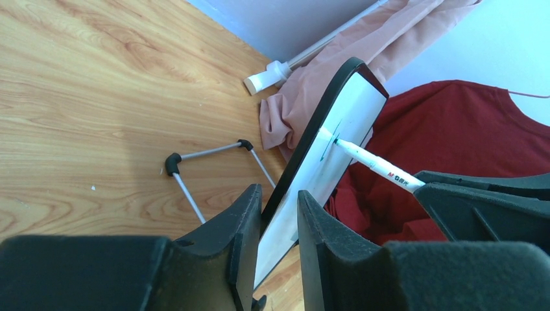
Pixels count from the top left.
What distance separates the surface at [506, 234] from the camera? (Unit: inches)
6.8 inches

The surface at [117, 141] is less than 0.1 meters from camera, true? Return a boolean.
false

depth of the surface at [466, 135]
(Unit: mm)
589 millimeters

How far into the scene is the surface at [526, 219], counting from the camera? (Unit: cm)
16.7 centimeters

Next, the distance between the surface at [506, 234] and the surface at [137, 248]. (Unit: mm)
215 millimeters

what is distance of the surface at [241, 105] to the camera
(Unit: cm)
44.7 centimeters

